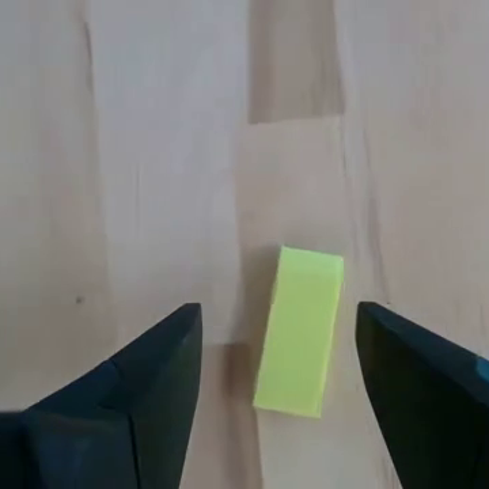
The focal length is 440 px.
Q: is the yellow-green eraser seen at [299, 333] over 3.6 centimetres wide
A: no
